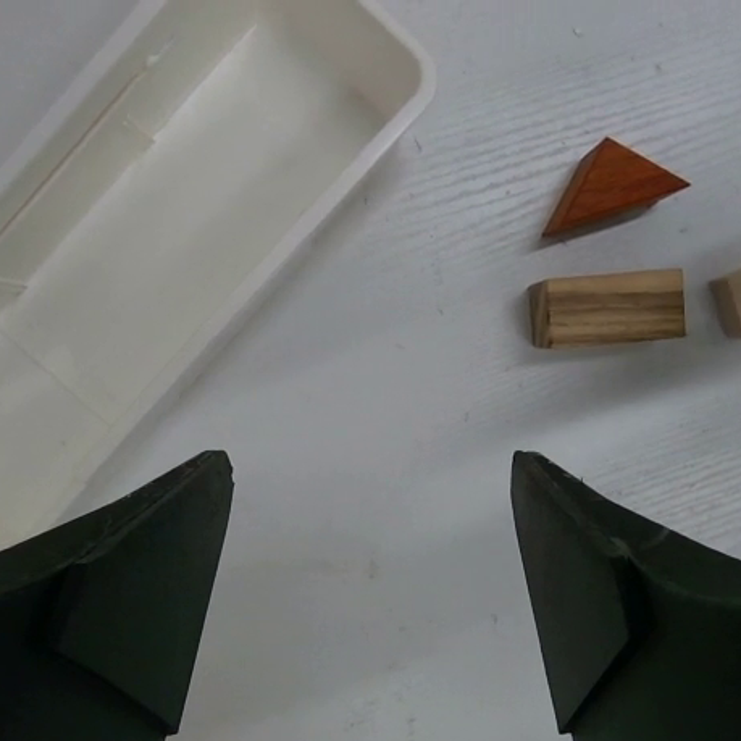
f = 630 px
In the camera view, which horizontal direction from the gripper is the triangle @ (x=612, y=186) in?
right
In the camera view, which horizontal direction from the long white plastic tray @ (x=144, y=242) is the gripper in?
right
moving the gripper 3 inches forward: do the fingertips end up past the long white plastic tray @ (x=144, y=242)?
nope
